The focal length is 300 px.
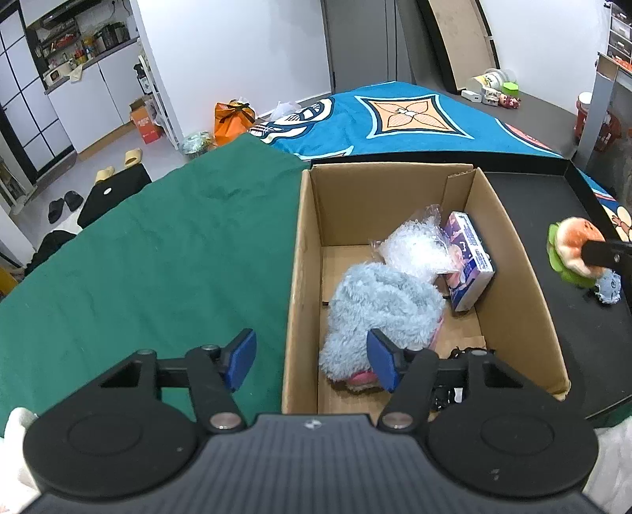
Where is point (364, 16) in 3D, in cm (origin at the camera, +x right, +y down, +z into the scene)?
(25.1, -115.5, 99.4)

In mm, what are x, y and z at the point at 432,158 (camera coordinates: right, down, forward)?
(160, -139, 348)

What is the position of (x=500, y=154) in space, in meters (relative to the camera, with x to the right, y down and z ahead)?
(0.261, -0.151, 0.324)

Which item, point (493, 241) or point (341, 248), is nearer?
point (493, 241)

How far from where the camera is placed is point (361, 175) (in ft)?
0.770

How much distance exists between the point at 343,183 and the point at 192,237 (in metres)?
0.217

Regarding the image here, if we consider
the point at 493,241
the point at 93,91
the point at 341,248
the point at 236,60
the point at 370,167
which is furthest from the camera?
the point at 93,91

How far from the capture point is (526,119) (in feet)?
1.715

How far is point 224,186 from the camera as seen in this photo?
1.365 feet

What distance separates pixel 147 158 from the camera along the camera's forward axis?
1500 mm

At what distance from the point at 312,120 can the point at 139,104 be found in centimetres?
168.7

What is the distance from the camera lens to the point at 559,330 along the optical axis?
0.676 ft

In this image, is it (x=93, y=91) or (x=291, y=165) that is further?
(x=93, y=91)

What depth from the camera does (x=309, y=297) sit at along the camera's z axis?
0.656 ft

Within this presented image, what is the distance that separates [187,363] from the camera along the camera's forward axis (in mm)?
85

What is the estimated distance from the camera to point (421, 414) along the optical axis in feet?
0.199

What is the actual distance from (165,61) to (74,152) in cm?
183.8

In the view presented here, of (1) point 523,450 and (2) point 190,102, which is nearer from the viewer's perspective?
(1) point 523,450

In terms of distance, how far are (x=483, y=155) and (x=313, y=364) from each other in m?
0.347

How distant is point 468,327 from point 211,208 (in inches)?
13.69

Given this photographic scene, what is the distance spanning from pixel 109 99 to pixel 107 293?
7.516ft

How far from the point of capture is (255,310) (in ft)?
0.917

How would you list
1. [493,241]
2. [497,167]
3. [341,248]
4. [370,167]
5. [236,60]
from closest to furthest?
[493,241]
[370,167]
[341,248]
[497,167]
[236,60]
